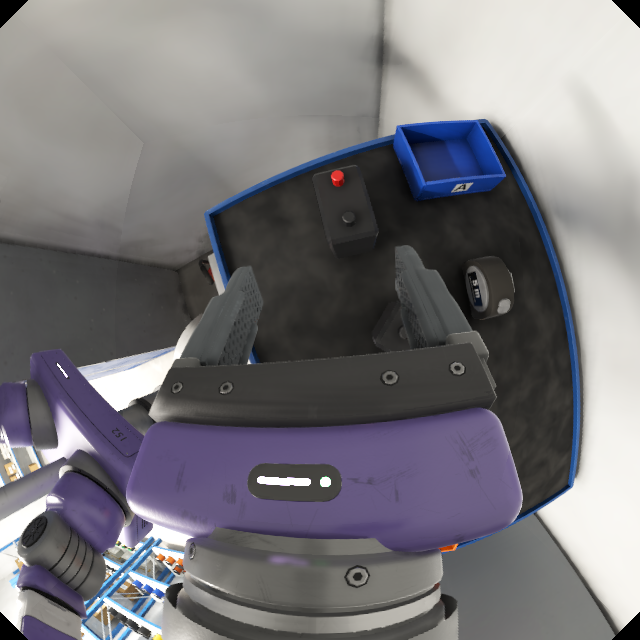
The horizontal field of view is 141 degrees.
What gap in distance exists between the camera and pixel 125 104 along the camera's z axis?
315mm

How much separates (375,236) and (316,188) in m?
0.076

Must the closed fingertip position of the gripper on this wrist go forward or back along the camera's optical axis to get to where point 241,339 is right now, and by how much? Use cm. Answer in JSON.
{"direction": "back", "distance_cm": 2.5}

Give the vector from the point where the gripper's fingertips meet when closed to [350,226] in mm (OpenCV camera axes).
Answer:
(25, -60, 79)

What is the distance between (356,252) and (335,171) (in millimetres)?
102

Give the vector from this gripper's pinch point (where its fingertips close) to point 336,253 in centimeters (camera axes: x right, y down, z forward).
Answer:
(1.5, -4.7, 12.7)

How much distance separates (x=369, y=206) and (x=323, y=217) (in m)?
0.045

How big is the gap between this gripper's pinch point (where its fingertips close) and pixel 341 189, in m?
0.129

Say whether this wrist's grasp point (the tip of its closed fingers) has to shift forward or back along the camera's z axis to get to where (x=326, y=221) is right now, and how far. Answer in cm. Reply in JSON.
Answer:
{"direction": "forward", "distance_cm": 8.3}

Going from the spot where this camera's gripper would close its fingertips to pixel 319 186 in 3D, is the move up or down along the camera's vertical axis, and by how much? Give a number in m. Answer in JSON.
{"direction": "up", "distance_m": 0.105}

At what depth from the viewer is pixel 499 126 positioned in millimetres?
260

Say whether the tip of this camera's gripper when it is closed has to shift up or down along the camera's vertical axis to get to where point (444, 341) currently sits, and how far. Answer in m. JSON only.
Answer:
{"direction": "down", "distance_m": 0.033}

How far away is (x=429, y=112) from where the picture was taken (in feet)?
1.388

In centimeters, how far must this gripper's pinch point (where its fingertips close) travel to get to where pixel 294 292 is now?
17.6

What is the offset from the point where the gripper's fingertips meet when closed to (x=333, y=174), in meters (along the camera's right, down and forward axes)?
(0.010, -0.110, 0.066)

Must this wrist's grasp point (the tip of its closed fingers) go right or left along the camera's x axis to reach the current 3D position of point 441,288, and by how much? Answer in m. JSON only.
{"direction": "right", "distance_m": 0.048}

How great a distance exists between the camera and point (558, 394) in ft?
0.894

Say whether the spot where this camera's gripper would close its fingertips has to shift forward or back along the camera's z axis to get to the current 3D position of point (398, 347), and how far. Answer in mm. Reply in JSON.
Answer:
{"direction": "forward", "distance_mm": 79}

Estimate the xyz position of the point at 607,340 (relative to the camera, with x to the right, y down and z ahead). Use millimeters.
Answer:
(396, 28, 200)

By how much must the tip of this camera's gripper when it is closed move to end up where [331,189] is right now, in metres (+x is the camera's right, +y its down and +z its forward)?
(0.008, -0.101, 0.081)
